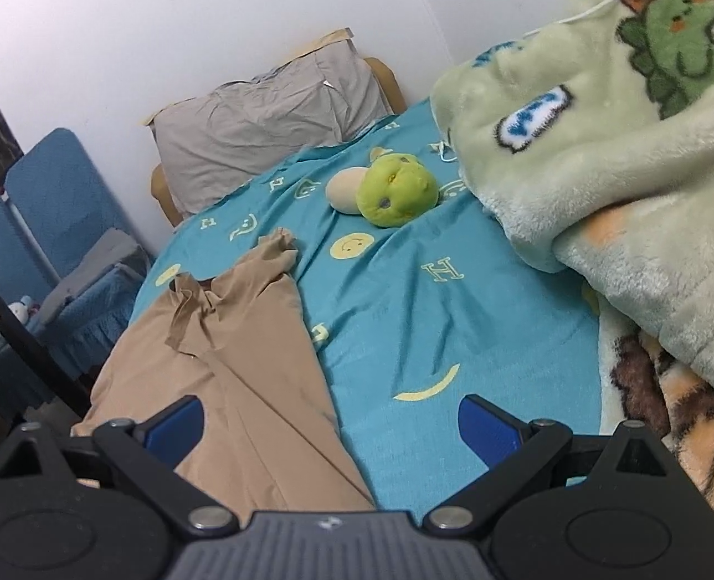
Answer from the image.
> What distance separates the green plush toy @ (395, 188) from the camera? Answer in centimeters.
The green plush toy @ (395, 188) is at a depth of 56.1 cm.
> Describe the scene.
A bed with a patterned teal sheet has a grey pillow at its head and a green plush toy in the middle. A tan garment or cloth lies on the left side, and fluffy patterned blankets are piled on the right. Blue upholstered seating stands against the wall at the left, and a black gripper with blue pads is in the foreground.
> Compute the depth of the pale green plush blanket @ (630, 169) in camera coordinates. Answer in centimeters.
In this image, the depth of the pale green plush blanket @ (630, 169) is roughly 18.5 cm.
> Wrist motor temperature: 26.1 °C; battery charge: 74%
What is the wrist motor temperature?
26.1 °C
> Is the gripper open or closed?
Open.
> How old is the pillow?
Can't tell from a photo.
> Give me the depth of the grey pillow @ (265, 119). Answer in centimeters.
The grey pillow @ (265, 119) is at a depth of 98.3 cm.
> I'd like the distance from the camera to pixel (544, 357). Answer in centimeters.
As far as I can tell, pixel (544, 357) is 30.9 cm from the camera.
